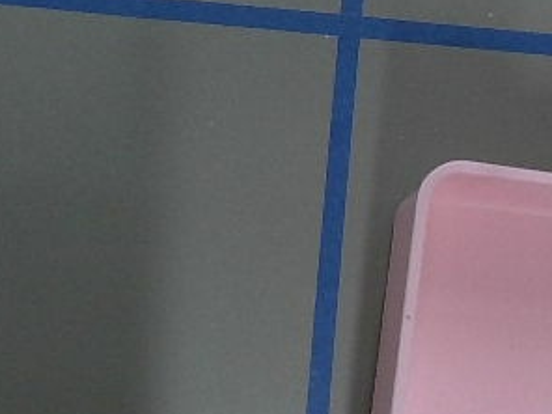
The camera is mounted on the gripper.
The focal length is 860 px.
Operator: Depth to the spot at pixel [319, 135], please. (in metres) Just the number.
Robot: 0.392
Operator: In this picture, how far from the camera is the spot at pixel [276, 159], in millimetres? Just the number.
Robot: 392
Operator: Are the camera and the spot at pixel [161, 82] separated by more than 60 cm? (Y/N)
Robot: N
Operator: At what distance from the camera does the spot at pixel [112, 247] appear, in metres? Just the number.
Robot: 0.391
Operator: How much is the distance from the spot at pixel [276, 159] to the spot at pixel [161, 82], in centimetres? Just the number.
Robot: 6.3
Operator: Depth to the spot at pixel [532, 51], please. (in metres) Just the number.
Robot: 0.393
